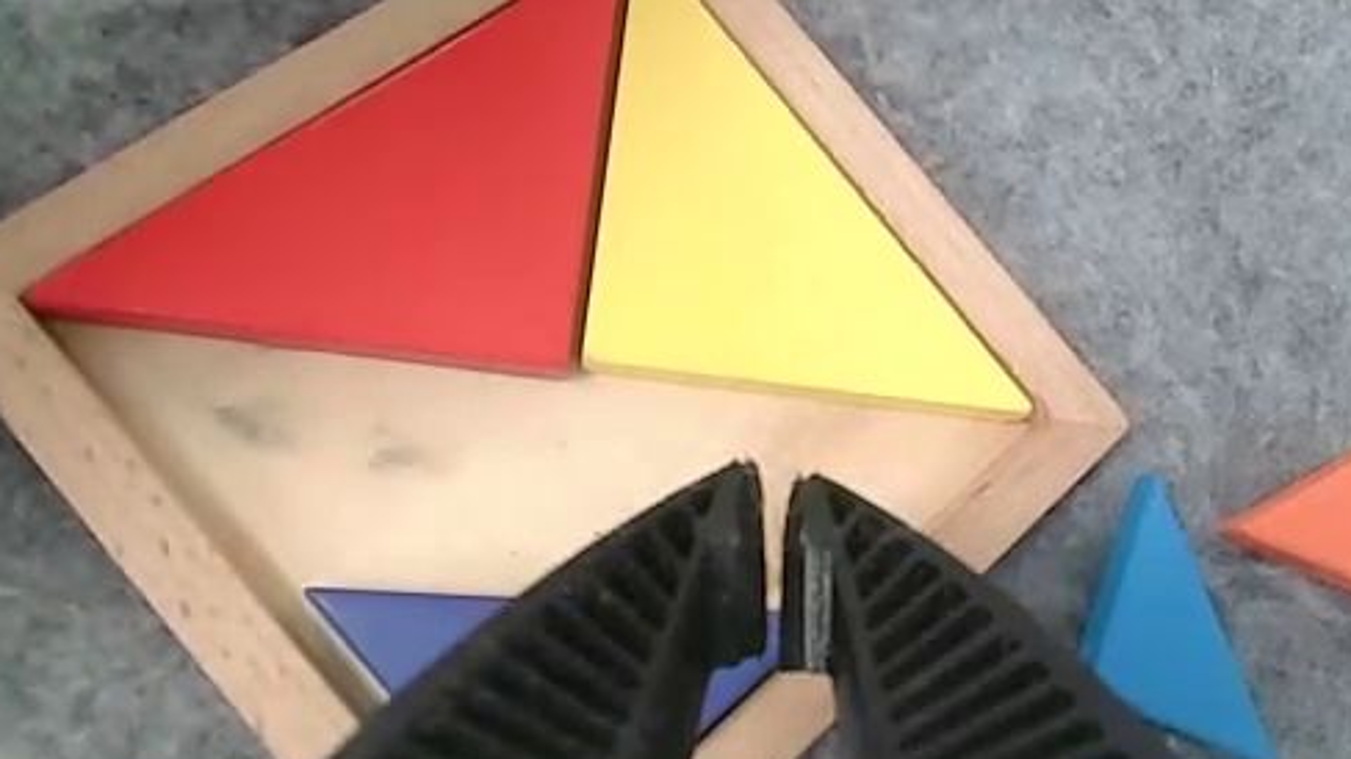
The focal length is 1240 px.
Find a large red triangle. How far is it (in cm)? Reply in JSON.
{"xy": [411, 225], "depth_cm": 17.3}
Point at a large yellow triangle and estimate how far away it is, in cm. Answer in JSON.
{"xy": [751, 267], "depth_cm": 18.6}
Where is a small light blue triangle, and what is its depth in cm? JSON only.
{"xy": [1155, 641], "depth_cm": 18.9}
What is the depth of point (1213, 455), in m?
0.209
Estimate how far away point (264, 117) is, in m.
0.172
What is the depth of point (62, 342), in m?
0.162
